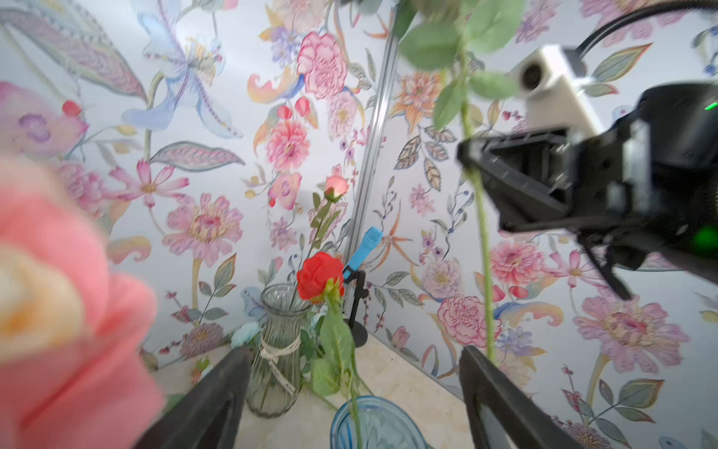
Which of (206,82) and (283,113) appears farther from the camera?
(283,113)

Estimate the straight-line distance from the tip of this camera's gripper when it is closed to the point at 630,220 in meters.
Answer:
0.191

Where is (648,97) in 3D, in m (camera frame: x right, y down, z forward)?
(0.194, -0.075, 0.166)

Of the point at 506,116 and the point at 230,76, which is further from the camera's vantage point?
the point at 506,116

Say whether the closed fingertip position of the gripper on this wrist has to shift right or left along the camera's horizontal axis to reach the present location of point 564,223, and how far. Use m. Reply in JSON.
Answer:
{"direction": "right", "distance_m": 0.149}

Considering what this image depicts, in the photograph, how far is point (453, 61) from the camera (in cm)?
17.8

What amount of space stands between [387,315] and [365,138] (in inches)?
22.08

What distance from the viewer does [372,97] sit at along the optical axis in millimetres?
821

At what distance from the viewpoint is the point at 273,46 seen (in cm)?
54.0

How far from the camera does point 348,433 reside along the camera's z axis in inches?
10.38

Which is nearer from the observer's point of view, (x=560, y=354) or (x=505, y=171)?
(x=505, y=171)

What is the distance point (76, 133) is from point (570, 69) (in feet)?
1.940

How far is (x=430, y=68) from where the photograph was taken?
184 millimetres

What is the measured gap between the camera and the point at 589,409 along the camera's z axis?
21.13 inches

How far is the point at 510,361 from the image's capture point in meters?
0.627

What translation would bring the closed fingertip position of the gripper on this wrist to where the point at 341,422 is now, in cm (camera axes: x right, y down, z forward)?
(-1.5, 14.9, 16.9)

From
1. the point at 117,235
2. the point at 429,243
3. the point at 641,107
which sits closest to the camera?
the point at 641,107

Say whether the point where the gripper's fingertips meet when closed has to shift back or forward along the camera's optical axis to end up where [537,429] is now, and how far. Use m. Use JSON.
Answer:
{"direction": "back", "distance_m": 0.036}

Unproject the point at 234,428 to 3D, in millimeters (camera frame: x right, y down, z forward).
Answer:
(-41, 66, 84)

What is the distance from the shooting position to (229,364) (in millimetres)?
83

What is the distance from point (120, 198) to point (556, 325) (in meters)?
0.895

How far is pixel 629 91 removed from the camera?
502 millimetres

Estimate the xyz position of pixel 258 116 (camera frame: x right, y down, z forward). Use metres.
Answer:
(-0.212, -0.211, 0.553)

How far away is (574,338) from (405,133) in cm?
64.5

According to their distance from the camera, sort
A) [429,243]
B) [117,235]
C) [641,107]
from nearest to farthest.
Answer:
1. [641,107]
2. [117,235]
3. [429,243]

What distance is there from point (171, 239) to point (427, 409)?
2.092 feet

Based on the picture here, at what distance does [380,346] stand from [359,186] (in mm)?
483
